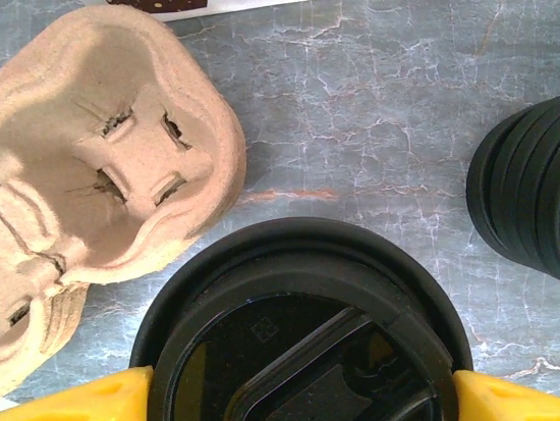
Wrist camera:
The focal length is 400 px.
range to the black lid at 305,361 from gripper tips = 0.5 in
